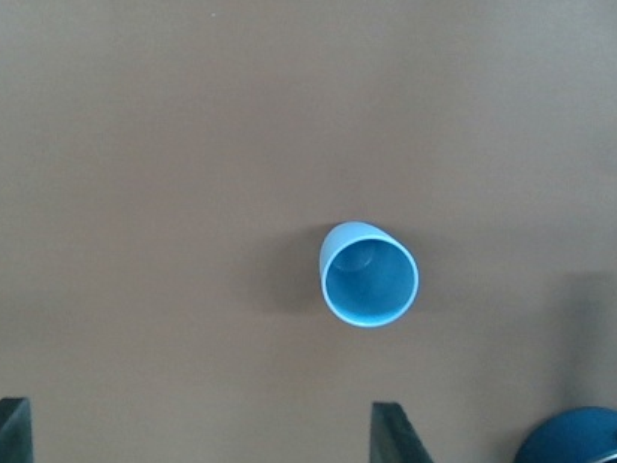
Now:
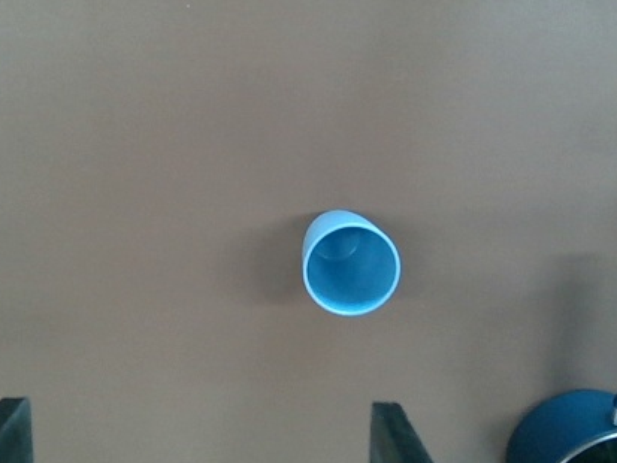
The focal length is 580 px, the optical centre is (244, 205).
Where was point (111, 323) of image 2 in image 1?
[123, 327]
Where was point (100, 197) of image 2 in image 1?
[118, 201]
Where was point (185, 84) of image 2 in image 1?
[208, 92]
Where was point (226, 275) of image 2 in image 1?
[240, 283]
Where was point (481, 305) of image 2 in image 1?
[493, 320]
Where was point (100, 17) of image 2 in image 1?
[126, 22]
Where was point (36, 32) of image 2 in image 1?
[61, 35]
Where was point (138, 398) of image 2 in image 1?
[147, 402]
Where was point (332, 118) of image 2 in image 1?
[352, 130]
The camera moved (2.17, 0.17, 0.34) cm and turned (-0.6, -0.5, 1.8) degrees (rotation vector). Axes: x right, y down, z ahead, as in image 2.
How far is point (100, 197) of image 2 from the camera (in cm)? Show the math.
Same point in image 1: (118, 201)
Lens distortion: small
With the camera's turn undone = (118, 201) rotated by (0.6, 0.5, -1.8) degrees = (123, 199)
Shift in x = 123 - 100 = 23 px
Pixels from centre = 123 - 244 = -121 px
Depth = (focal length × move right - pixels from centre × move ahead) / shift = (580 × 2.17 - (-121) × 0.34) / 23 = (1258.6 - (-41.14)) / 23 = 1299.74 / 23 = 56.5 cm
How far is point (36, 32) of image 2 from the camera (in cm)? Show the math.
Same point in image 1: (61, 35)
Lens distortion: small
With the camera's turn undone = (61, 35) rotated by (0.6, 0.5, -1.8) degrees = (61, 35)
Shift in x = 61 - 36 = 25 px
Pixels from centre = 61 - 244 = -183 px
Depth = (focal length × move right - pixels from centre × move ahead) / shift = (580 × 2.17 - (-183) × 0.34) / 25 = (1258.6 - (-62.22)) / 25 = 1320.82 / 25 = 52.8 cm
